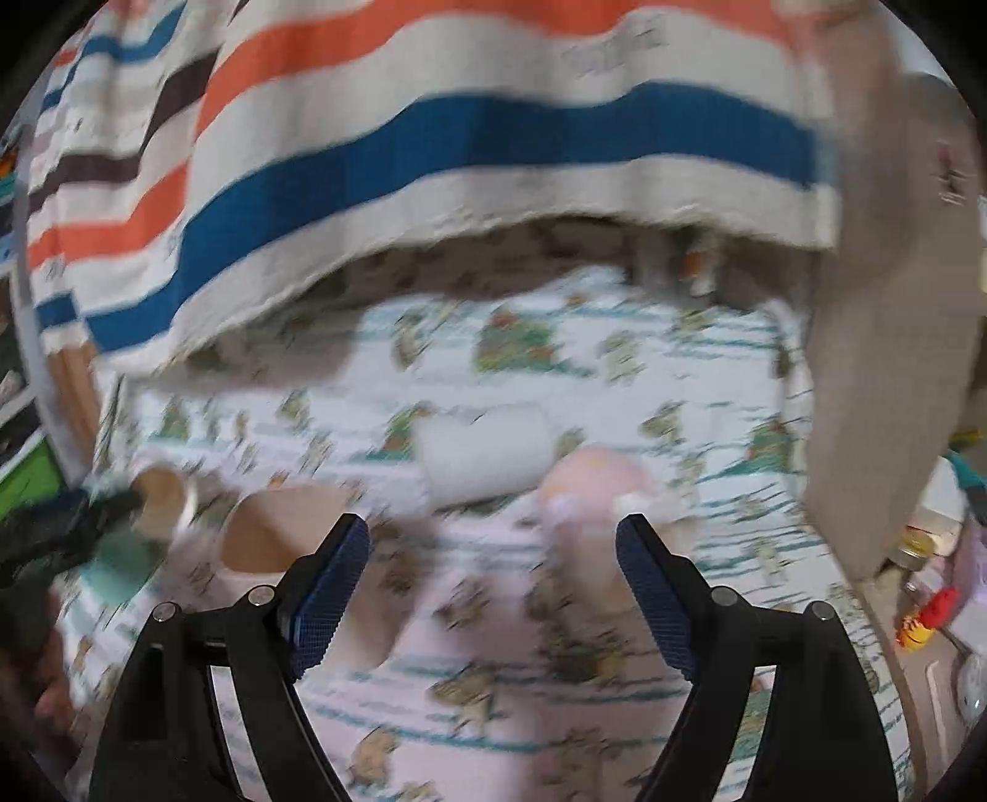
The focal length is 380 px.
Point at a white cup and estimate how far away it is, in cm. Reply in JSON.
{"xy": [485, 451], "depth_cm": 28.5}
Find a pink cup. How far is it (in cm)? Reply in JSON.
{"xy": [592, 487], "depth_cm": 22.0}
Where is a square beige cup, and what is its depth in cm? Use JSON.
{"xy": [272, 537], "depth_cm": 18.2}
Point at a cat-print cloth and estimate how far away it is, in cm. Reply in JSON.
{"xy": [493, 691], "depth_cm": 17.3}
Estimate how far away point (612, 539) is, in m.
0.19
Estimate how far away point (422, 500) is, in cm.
32.8
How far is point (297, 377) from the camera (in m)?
0.38
